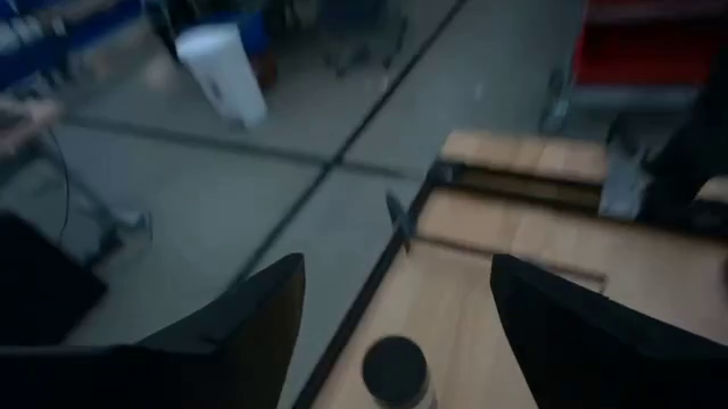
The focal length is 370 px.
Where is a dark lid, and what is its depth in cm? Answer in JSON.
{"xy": [395, 364], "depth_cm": 24.4}
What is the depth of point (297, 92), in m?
2.994
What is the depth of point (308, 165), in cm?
224.3
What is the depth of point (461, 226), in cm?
63.8
